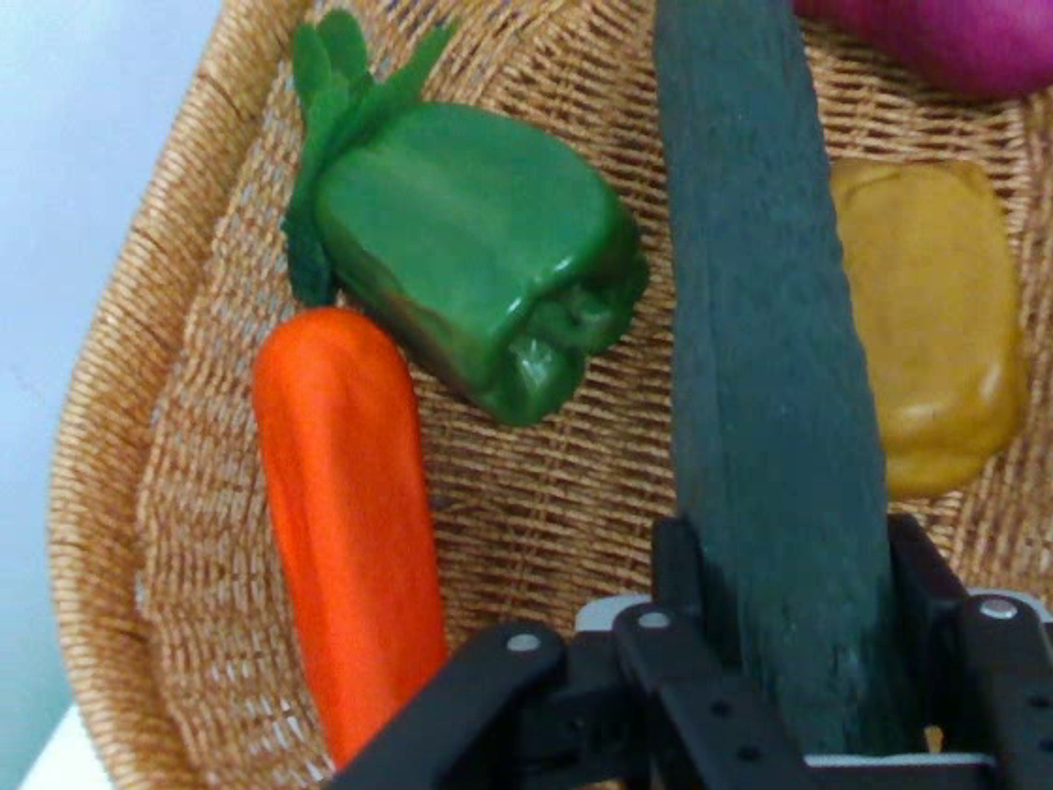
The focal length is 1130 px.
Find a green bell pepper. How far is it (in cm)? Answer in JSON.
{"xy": [478, 247], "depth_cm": 28.3}
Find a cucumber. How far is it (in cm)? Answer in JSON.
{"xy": [771, 377], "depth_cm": 18.5}
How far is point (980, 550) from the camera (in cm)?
28.9
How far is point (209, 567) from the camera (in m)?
0.308
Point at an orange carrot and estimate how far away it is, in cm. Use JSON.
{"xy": [348, 518], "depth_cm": 27.6}
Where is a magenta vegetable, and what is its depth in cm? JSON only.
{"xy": [959, 36], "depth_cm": 30.1}
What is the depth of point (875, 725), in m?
0.163
